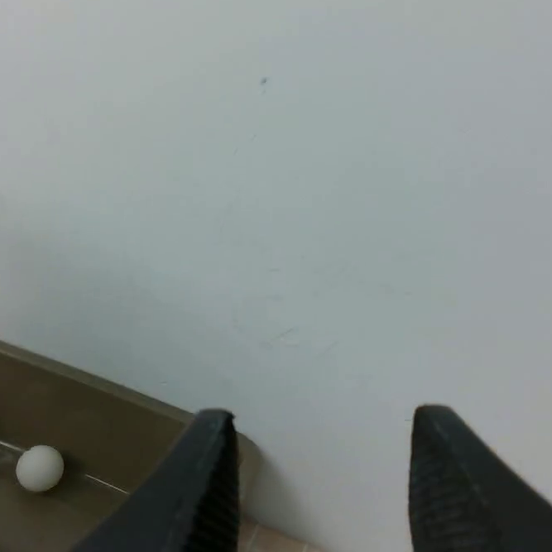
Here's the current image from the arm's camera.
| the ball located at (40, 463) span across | 4 cm. |
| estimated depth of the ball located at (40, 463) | 67 cm. |
